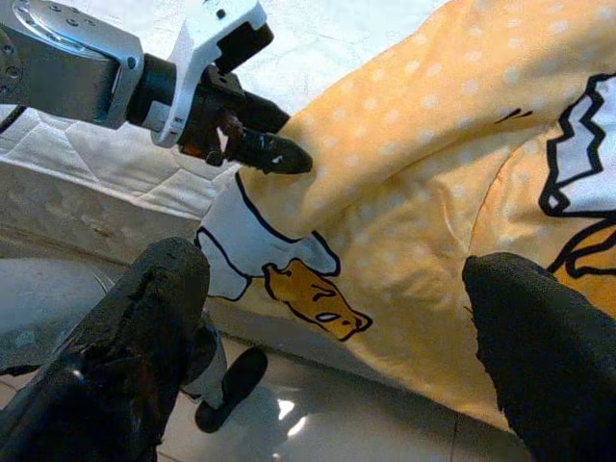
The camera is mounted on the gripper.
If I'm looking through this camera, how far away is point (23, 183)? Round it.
53 centimetres
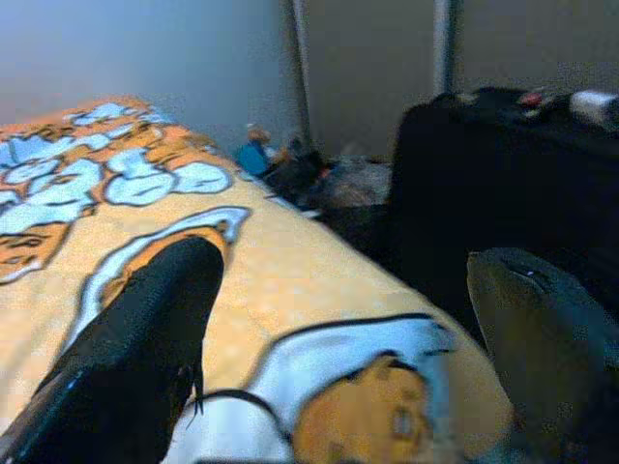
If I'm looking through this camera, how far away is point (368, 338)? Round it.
31 centimetres
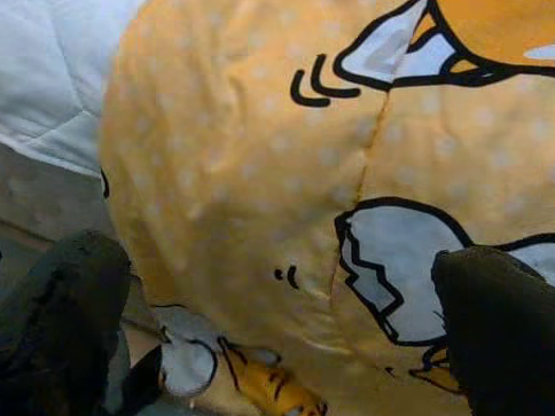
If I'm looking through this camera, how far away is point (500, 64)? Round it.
26 centimetres
